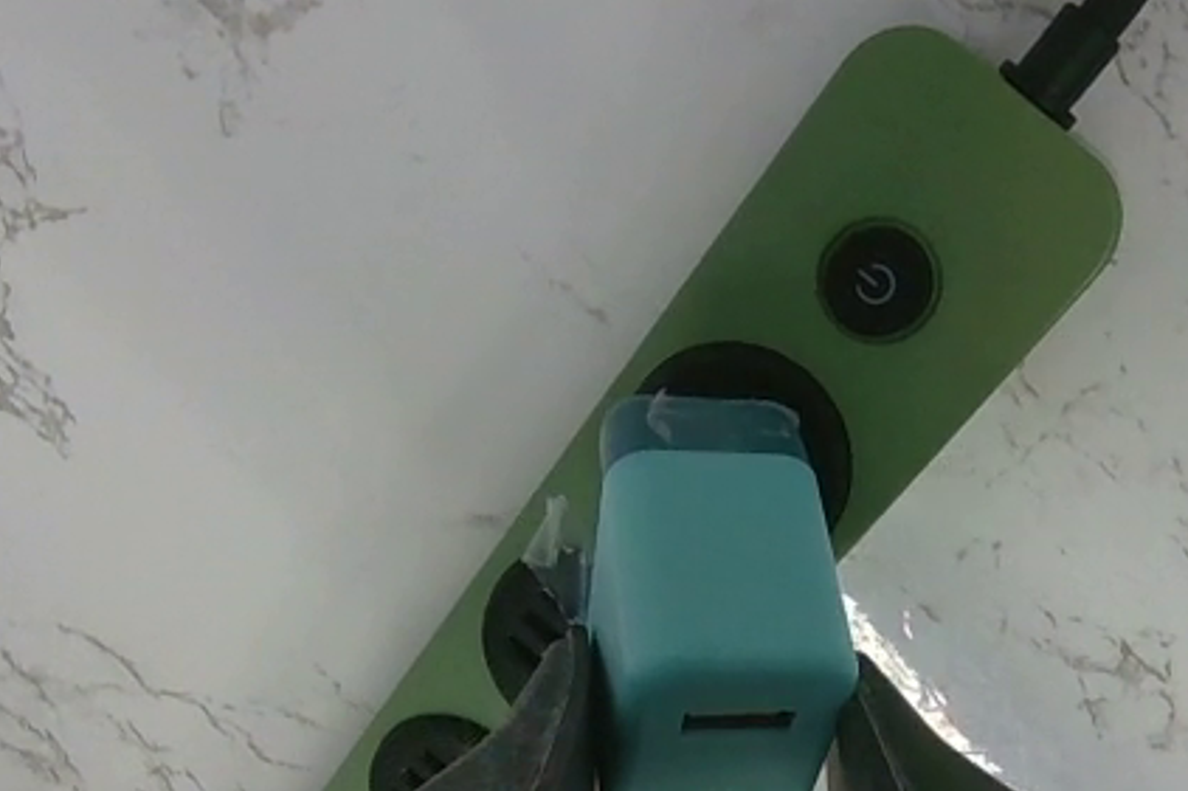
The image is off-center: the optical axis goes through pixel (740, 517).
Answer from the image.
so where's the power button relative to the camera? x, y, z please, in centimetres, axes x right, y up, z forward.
(2.0, 3.4, 16.0)

